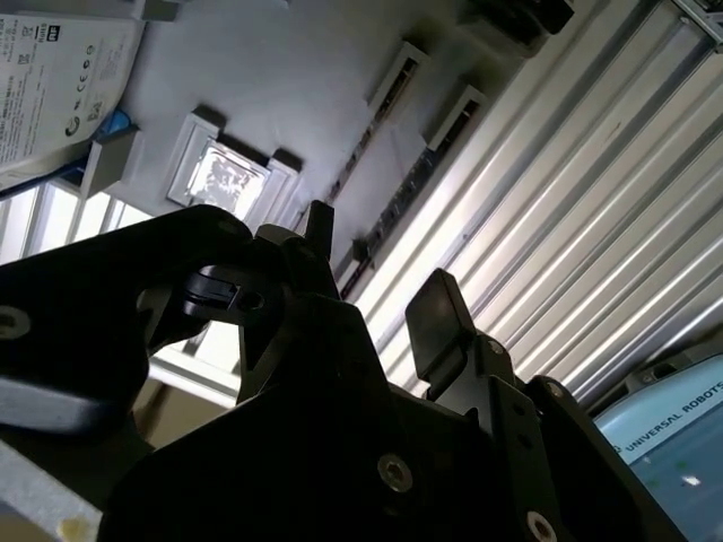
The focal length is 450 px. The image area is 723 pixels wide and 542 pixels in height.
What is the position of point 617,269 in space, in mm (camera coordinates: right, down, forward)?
(171, -1, 296)

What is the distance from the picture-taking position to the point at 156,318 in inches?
3.49

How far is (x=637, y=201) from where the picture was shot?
27.2 cm

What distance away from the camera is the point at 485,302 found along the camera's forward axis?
0.309 meters

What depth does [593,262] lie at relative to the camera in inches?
11.55

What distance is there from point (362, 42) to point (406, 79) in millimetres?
33

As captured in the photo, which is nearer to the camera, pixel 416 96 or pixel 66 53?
pixel 66 53

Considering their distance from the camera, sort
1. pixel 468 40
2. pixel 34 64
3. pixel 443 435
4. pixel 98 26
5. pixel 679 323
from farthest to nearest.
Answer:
pixel 679 323
pixel 468 40
pixel 98 26
pixel 34 64
pixel 443 435

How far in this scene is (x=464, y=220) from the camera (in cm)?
27.9

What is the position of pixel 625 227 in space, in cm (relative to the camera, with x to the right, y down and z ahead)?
(16.8, -2.7, 28.1)

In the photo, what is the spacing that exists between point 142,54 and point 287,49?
0.074 meters

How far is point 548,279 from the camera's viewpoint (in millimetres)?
300

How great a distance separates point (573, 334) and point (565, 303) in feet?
0.098

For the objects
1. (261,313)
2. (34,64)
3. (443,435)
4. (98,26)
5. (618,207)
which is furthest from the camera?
(618,207)

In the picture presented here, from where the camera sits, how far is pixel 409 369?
0.339 metres

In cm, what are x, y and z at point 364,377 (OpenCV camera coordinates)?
(0.1, 1.9, 7.9)

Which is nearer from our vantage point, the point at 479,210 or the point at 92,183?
the point at 92,183

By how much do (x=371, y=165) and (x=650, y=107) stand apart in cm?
15.8

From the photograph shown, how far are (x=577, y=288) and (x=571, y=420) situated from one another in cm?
22.7

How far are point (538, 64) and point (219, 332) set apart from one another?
10.39 inches

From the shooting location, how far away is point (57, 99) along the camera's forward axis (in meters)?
0.179

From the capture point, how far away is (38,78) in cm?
16.3
